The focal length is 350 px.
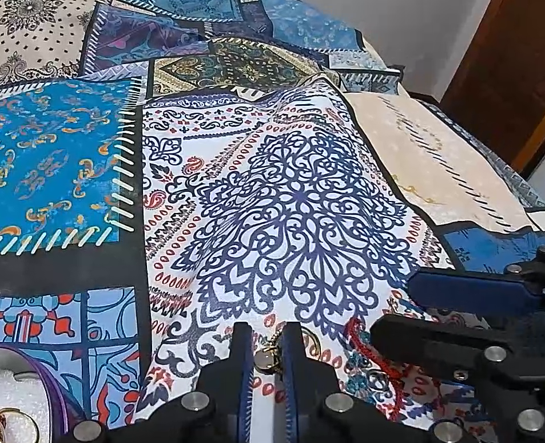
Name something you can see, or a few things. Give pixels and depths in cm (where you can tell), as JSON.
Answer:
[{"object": "gold ring", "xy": [269, 356]}, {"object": "patchwork bedspread", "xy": [297, 221], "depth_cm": 15.9}, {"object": "red cord bracelet", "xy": [392, 373]}]

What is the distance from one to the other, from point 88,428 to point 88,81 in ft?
1.24

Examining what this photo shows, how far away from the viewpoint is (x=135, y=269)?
171mm

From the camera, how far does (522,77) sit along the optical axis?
138.1 cm

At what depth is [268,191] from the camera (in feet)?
0.56

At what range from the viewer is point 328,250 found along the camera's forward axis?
15.3 cm

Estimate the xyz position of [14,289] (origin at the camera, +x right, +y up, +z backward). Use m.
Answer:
(-0.134, -0.033, -0.144)

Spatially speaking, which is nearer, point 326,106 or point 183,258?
point 183,258

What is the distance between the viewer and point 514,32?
1.38 m

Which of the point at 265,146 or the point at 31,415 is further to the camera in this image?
the point at 265,146

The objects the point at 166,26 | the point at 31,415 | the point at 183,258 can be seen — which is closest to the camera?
the point at 31,415

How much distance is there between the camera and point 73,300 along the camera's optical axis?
150 mm

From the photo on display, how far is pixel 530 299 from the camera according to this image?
0.357ft

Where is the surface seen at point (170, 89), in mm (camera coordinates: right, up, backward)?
(-107, 142, -344)

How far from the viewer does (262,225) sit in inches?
6.09

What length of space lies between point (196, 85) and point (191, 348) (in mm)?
313

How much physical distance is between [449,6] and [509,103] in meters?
0.66

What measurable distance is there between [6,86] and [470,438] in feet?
1.82
